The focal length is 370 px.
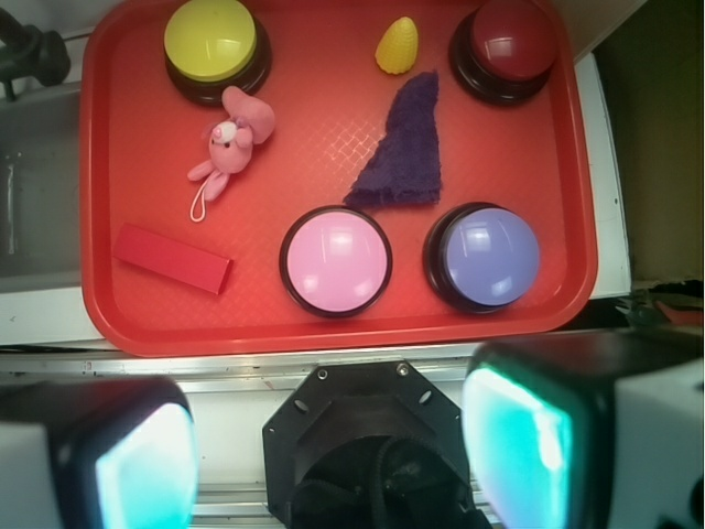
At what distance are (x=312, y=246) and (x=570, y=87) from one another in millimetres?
252

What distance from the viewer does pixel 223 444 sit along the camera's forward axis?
0.909ft

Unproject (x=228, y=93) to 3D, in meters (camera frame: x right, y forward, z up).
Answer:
(-0.079, 0.266, 0.132)

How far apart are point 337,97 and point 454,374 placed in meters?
0.24

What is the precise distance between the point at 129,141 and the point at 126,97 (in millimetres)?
39

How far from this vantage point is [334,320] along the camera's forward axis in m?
0.29

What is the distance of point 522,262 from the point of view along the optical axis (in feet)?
0.86

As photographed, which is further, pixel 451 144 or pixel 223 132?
pixel 451 144

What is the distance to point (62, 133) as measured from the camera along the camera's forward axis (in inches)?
11.34

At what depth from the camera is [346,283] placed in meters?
0.26

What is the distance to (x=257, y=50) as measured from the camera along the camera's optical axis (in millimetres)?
270

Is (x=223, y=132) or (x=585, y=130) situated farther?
(x=585, y=130)

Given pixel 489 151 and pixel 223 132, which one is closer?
pixel 223 132

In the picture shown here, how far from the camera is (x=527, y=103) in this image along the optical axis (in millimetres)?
298

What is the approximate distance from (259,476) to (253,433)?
34 mm

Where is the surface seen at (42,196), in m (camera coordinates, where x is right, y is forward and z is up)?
(-0.244, 0.286, 0.061)

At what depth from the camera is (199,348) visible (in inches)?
10.75

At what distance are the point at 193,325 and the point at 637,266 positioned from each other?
37.2 cm

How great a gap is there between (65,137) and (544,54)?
0.40 metres

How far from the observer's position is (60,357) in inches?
11.01

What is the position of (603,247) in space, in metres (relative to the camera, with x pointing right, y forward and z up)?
(0.227, 0.294, 0.019)
